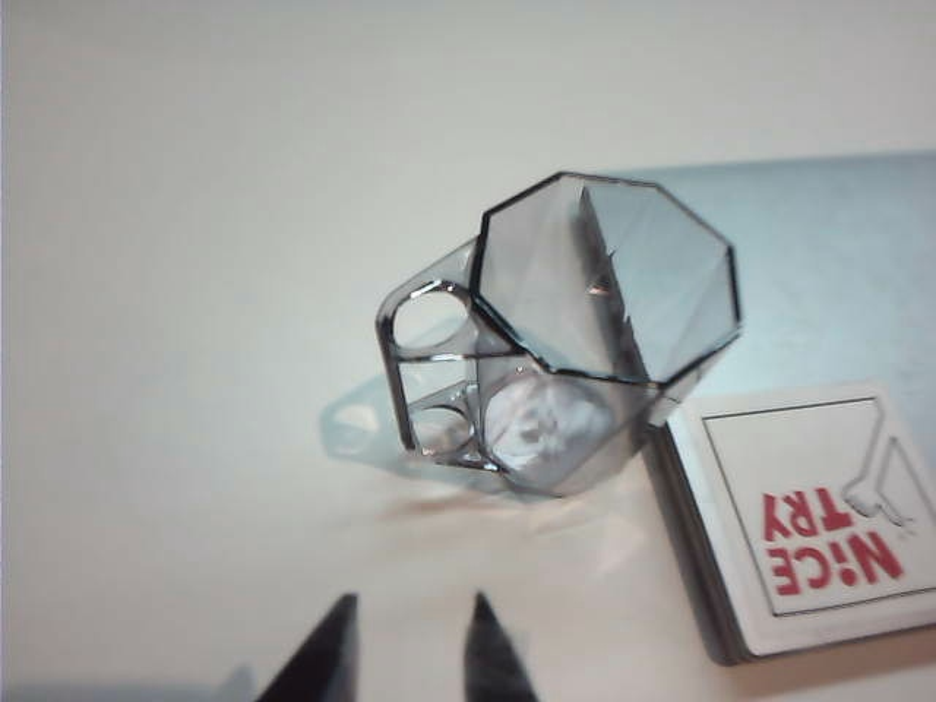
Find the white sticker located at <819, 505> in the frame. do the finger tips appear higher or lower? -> lower
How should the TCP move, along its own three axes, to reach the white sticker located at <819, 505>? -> right: 0.134 metres, down: 0.091 metres and forward: 0.126 metres
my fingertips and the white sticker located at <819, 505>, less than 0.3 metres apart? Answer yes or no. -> yes
